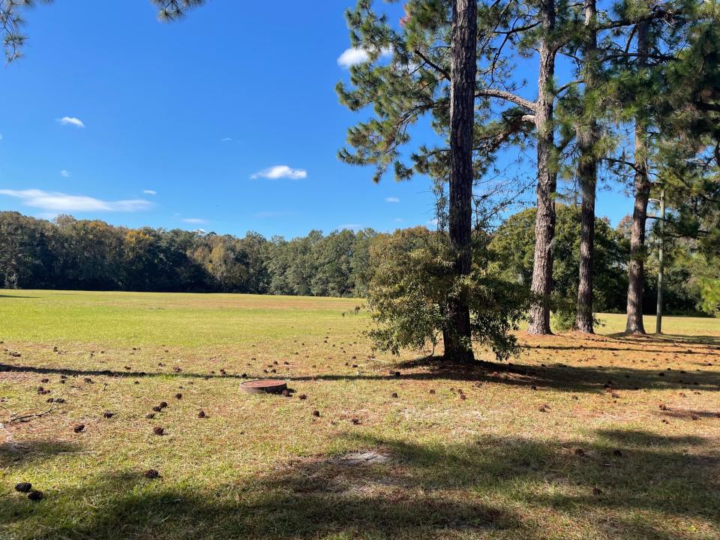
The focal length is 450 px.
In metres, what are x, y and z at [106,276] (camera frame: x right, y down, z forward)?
(-42.89, 1.08, 75.88)

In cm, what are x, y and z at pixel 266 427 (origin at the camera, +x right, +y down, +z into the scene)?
(-89, 150, 428)

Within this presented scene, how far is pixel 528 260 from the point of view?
44.1m

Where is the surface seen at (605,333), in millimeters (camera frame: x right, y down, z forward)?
(9289, 2397, 16984)

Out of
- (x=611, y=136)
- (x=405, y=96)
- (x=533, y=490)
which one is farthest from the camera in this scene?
(x=405, y=96)

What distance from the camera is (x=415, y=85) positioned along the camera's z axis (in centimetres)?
1148

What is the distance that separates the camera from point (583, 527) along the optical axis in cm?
256

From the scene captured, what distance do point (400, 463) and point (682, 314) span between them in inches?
2080

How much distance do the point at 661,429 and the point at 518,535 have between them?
2993 millimetres

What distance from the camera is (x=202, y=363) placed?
7.76 metres

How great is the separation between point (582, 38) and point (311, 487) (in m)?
12.1

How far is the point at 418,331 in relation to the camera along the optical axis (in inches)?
267

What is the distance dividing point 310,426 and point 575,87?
10.9 meters

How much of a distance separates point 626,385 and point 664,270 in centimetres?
1064

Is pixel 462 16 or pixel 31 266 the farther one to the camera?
pixel 31 266

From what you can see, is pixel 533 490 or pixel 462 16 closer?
pixel 533 490

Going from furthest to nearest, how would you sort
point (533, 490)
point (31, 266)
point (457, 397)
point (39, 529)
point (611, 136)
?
point (31, 266) → point (611, 136) → point (457, 397) → point (533, 490) → point (39, 529)

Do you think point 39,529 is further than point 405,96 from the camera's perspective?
No

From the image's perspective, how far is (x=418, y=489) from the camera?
302 centimetres

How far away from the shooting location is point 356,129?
12.9 metres

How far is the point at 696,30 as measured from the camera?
30.6 feet

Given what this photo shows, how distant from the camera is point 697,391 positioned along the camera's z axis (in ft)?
20.8

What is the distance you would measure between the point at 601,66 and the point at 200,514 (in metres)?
12.1
